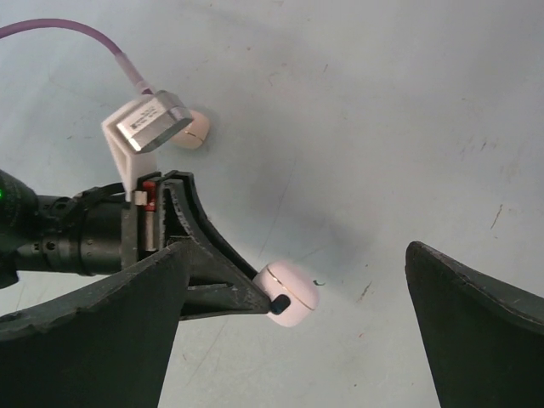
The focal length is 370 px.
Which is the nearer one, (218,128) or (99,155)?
(218,128)

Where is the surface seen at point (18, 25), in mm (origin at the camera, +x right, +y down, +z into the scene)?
(-401, -284, 605)

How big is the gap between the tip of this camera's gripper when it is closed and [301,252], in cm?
22.8

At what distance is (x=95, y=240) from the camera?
0.841 feet

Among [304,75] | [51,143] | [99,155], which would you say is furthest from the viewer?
[51,143]

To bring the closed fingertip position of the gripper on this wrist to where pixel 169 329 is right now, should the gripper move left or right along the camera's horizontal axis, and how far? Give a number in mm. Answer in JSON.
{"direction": "left", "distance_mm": 45}

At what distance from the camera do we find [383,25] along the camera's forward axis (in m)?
0.406

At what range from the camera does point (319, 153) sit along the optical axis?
394 mm

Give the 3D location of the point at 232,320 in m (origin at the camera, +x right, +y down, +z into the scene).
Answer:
(-0.040, 0.120, 0.380)

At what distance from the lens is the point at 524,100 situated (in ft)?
1.112

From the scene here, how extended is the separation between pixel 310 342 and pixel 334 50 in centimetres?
32.0

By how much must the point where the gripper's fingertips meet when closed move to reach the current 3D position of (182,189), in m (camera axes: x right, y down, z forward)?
(-0.073, -0.028, 0.115)

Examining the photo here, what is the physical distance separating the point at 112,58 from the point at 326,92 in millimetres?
316

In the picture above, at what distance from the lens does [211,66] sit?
466mm

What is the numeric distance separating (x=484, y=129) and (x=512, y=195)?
70 millimetres

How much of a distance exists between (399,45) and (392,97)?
0.208ft

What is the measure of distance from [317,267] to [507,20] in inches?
12.75

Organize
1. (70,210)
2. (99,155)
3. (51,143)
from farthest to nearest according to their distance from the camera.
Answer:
(51,143) → (99,155) → (70,210)

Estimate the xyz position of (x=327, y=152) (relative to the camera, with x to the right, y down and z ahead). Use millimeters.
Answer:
(60, -55, 391)

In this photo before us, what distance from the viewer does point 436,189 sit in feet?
1.137

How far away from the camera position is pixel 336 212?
0.373 metres

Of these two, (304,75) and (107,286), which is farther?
(304,75)

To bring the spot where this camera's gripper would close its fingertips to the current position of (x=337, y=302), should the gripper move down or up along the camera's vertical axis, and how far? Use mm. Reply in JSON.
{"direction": "down", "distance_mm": 77}

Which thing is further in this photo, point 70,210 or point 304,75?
point 304,75

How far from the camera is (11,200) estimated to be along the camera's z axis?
0.229 m

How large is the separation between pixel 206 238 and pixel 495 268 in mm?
255

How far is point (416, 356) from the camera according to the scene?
31.9 cm
